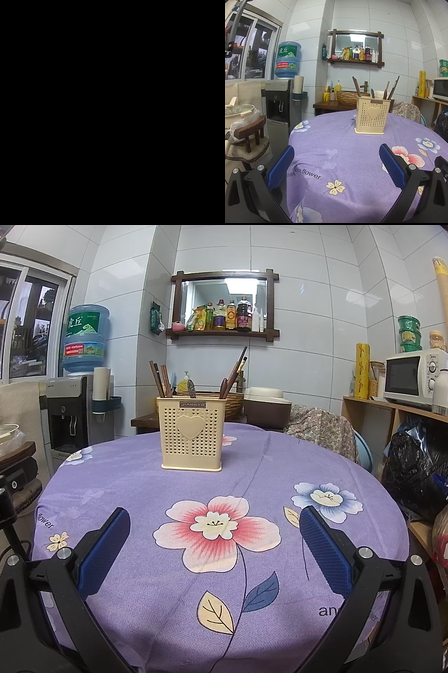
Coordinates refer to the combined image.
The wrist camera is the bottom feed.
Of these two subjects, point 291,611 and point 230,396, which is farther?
point 230,396

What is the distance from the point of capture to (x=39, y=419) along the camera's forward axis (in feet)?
2.757

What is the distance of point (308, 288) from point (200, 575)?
169.8 cm

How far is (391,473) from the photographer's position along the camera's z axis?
639mm

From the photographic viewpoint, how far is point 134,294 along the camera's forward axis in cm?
91.3

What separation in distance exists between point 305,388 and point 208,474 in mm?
1168

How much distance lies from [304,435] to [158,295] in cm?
126.0

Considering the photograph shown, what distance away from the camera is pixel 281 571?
0.656ft

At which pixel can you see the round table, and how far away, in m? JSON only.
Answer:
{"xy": [334, 466], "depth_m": 0.508}

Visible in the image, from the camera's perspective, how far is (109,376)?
2.958 feet

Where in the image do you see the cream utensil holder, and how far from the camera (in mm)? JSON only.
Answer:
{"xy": [192, 433], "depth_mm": 430}

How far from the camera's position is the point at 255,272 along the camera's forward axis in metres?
1.090

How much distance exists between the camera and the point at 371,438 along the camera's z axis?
1180mm

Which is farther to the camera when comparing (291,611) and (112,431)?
(112,431)

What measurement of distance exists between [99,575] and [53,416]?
1.236 m

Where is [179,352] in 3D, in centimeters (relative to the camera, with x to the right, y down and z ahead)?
(-31.4, -68.9, 137.2)

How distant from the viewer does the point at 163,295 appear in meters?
1.141

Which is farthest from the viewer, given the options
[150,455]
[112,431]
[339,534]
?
[112,431]

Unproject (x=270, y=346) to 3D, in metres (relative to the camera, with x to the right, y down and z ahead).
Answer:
(0.317, -0.681, 1.287)

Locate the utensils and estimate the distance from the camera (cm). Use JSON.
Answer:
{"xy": [231, 378], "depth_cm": 42.2}
